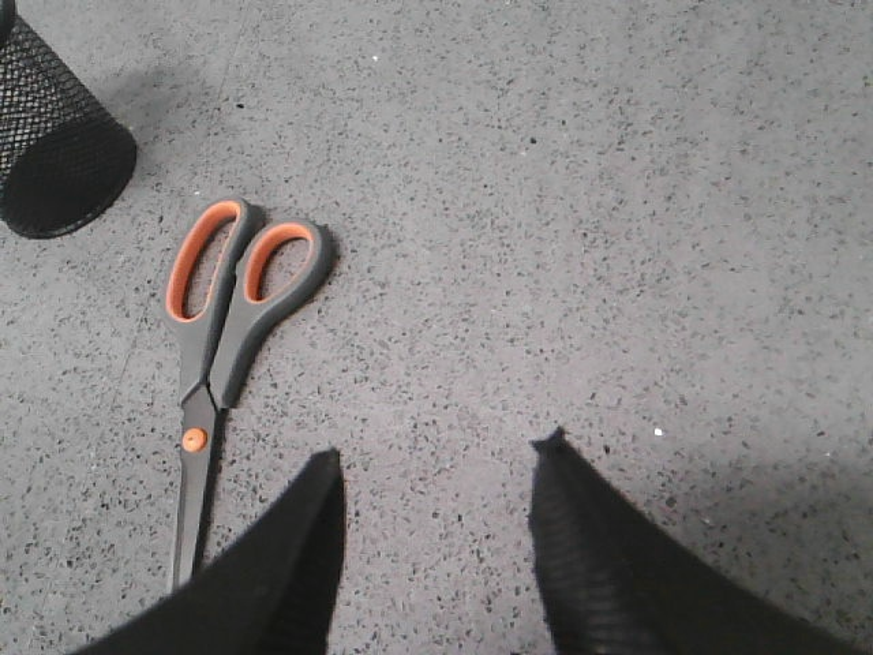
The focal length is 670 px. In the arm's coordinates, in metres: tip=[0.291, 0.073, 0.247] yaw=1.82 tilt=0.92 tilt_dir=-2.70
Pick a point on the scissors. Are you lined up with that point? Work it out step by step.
Scissors: at (220, 337)
Spot straight below the gripper: (545, 596)
Gap right in the image ~ -0.131 m
Gap up in the image ~ 0.114 m
Image right, in the arm's axes = (cos(yaw), sin(yaw)) = (cos(1.82), sin(1.82)) = (-0.247, 0.969)
Image up, in the arm's axes = (-sin(yaw), cos(yaw)) = (-0.969, -0.247)
Move = gap right * image right + gap up * image up = -0.131 * (-0.247, 0.969) + 0.114 * (-0.969, -0.247) = (-0.078, -0.155) m
New position = tip + move = (0.291, 0.073) + (-0.078, -0.155) = (0.213, -0.082) m
Length of the move = sqrt((-0.078)**2 + (-0.155)**2) = 0.174 m
Lined up (within 0.02 m)? 0.174 >= 0.02, so no
